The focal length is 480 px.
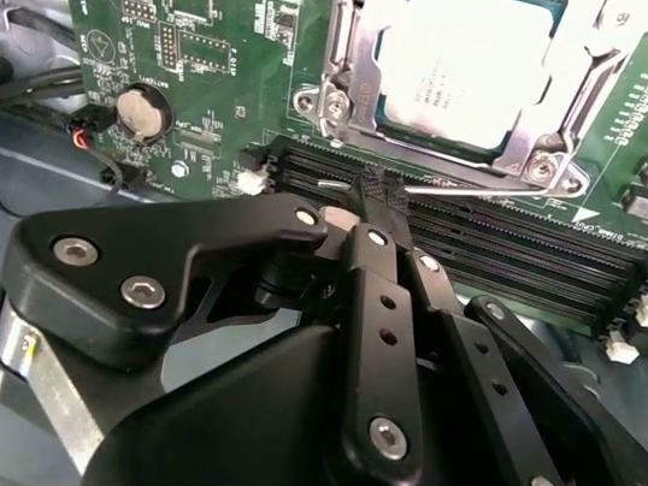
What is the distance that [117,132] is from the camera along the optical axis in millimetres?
207

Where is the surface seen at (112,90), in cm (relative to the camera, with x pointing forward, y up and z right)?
(19.4, 6.2, -8.6)

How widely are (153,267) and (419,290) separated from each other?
61 millimetres

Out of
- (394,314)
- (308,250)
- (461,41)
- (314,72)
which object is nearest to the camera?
(394,314)

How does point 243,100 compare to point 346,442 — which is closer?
point 346,442

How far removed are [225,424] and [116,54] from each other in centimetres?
16.8

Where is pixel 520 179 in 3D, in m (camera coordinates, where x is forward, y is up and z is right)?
(0.154, 0.021, 0.064)

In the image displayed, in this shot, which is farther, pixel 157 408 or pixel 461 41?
pixel 461 41

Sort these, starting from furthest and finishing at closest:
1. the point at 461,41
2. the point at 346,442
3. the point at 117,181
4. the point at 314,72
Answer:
the point at 117,181 → the point at 314,72 → the point at 461,41 → the point at 346,442

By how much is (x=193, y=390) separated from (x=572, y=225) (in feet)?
0.48

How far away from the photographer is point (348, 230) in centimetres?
12.8

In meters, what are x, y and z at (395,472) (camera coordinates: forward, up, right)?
(0.059, -0.028, 0.009)

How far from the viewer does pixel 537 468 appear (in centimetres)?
6.8

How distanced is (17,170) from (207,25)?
0.398ft

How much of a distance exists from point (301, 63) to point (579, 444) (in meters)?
0.13

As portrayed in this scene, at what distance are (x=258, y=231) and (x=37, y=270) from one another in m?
0.04

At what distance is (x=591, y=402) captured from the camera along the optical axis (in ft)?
0.32

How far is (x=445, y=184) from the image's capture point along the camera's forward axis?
169 mm

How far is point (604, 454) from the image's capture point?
8.3 centimetres

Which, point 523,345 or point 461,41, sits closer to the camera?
point 523,345

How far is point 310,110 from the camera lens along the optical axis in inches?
6.65

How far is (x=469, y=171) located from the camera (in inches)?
6.39

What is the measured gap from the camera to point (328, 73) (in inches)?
6.04
